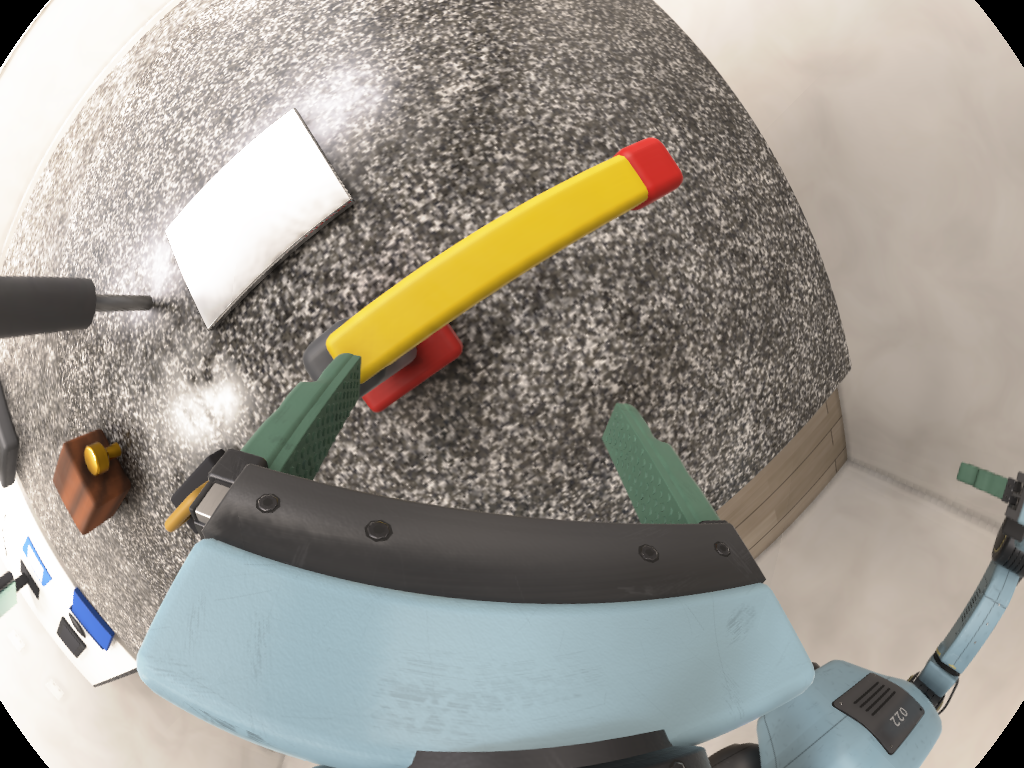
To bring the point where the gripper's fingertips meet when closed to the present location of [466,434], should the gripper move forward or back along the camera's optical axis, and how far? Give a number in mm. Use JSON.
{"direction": "forward", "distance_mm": 213}

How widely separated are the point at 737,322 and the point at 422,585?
45.6cm

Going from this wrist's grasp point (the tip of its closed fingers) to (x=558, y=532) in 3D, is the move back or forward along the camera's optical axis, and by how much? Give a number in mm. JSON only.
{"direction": "back", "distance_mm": 89}

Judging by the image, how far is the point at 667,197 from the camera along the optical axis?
0.347 meters

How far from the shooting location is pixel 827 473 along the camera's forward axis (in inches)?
60.80

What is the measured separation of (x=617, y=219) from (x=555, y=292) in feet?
0.353

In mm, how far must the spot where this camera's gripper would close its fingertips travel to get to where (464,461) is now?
233

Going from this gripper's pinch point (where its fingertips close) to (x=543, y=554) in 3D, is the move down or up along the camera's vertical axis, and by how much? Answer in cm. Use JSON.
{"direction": "down", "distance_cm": 2.3}

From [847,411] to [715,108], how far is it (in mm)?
2038

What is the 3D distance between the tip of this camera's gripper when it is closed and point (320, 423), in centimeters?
7.2

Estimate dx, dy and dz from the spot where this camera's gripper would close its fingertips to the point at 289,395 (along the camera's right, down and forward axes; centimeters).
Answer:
(-6.1, -0.3, -5.2)

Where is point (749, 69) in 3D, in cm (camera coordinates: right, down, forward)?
(94.9, -125.7, 82.9)

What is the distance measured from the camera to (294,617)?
0.035 meters

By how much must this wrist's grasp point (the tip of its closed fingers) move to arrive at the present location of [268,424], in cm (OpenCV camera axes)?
(-5.9, 0.4, -6.7)

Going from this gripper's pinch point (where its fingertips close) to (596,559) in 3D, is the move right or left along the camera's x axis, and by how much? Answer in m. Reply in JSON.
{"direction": "right", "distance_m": 0.025}

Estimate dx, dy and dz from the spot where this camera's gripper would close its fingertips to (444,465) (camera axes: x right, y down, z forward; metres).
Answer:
(-0.061, 0.078, 0.216)

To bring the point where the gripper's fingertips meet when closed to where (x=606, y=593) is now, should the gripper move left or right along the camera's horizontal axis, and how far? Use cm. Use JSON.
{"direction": "right", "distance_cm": 2.5}

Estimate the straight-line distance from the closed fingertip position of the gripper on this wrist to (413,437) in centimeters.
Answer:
23.1

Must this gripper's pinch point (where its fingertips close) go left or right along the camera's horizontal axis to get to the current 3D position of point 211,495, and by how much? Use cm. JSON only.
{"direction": "left", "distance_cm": 5.5}

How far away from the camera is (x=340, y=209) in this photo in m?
0.303
